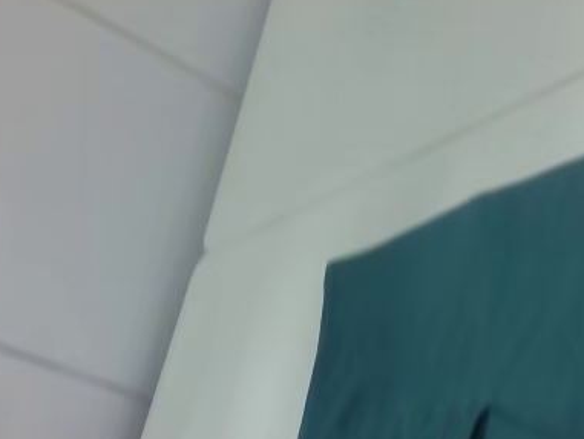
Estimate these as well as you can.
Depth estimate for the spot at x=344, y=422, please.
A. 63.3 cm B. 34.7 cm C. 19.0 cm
A. 63.3 cm
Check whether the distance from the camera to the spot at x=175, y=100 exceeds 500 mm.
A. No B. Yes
B. Yes
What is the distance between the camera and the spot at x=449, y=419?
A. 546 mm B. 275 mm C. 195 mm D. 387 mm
A. 546 mm
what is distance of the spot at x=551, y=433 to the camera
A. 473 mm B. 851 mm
A. 473 mm
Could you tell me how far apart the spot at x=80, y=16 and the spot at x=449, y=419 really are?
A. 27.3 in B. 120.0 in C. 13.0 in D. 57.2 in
A. 27.3 in
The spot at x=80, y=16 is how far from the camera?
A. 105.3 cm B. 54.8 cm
A. 105.3 cm
